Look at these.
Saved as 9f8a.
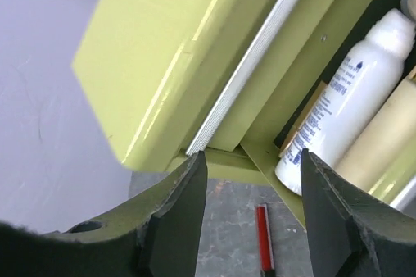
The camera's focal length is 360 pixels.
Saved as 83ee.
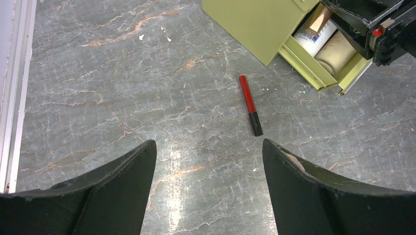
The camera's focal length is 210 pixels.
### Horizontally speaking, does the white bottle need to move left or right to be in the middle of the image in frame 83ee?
left

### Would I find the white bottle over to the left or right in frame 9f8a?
right

